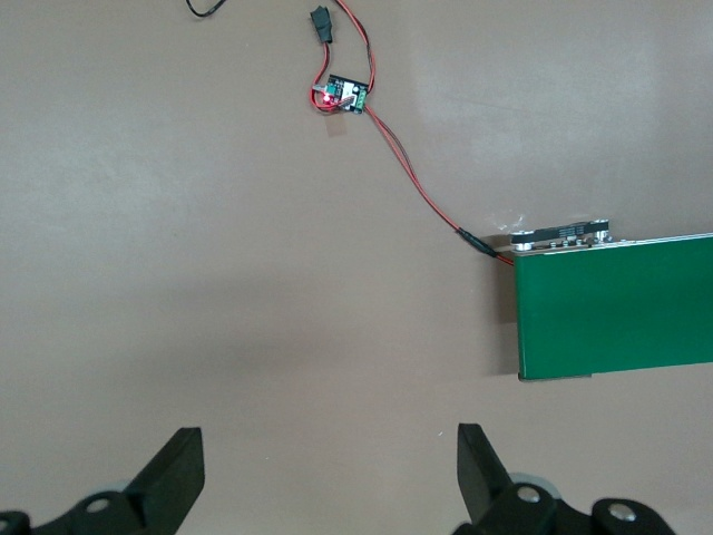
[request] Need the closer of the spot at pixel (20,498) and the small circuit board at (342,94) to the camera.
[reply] The small circuit board at (342,94).
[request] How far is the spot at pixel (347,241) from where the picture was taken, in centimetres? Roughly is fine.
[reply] About 56 centimetres.
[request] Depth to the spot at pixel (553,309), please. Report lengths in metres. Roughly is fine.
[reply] About 0.49 metres.
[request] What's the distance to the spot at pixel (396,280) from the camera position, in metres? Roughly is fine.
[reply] About 0.56 metres.
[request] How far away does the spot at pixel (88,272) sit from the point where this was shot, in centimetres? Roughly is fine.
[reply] About 58 centimetres.
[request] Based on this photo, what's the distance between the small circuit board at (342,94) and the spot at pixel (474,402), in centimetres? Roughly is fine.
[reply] About 44 centimetres.
